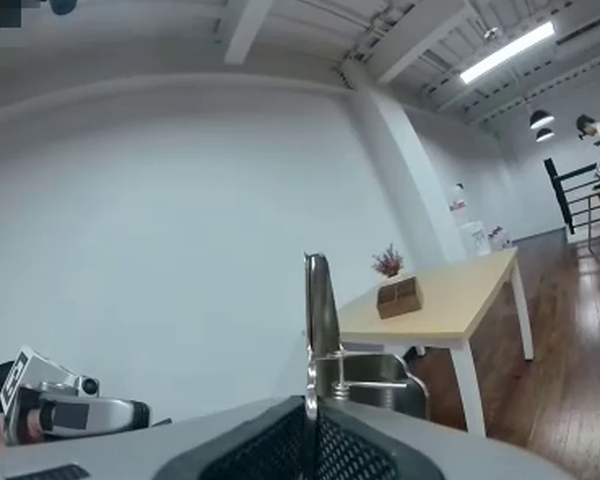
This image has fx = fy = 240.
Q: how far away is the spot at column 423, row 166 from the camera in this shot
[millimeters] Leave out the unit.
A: 2270
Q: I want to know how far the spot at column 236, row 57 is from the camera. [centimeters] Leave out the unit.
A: 155.8
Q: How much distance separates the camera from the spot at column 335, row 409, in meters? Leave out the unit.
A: 0.086
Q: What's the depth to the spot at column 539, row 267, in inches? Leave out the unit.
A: 91.0
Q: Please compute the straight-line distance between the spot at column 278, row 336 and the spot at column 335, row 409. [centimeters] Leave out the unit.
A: 136.3
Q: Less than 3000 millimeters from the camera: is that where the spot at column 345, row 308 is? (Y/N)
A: Y
